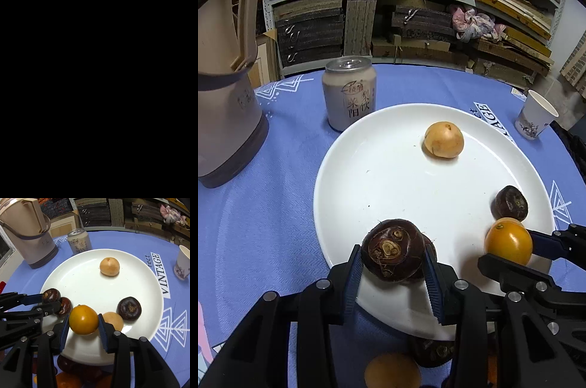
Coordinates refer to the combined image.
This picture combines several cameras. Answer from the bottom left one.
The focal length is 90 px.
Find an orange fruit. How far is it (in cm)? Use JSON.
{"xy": [83, 319], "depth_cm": 9.5}
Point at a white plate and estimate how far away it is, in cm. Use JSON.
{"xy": [85, 285], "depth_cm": 20.7}
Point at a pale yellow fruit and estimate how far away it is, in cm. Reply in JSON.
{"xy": [109, 266], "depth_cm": 17.6}
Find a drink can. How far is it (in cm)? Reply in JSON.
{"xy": [79, 241], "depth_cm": 21.6}
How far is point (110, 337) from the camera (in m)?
0.07
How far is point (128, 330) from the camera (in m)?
0.13
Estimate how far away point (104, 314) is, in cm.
13.5
